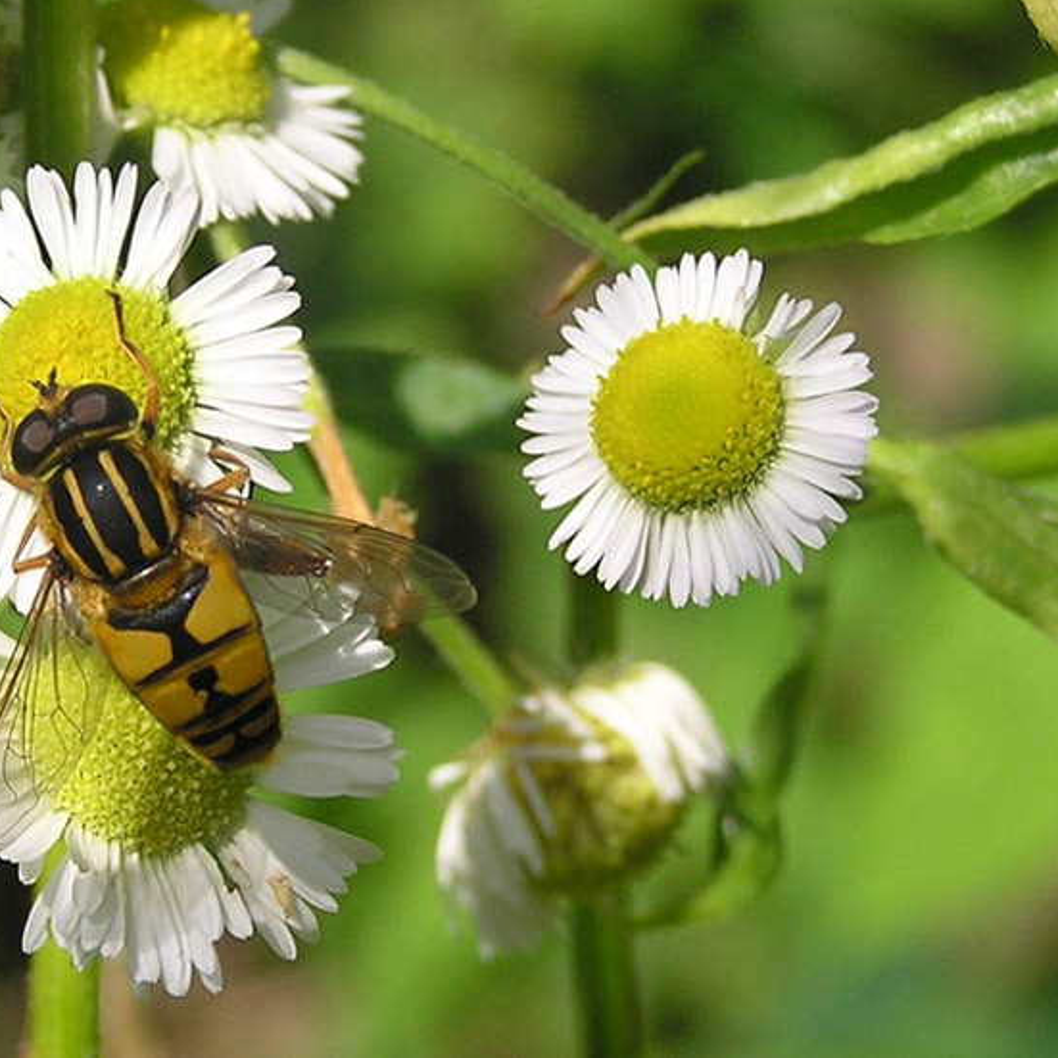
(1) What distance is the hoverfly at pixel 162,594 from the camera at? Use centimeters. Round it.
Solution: around 12 cm
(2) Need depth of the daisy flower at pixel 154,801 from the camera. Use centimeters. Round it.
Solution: around 11 cm
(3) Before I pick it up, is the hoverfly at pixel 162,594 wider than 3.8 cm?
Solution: no
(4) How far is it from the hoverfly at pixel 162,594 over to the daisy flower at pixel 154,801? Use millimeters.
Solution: around 8 mm
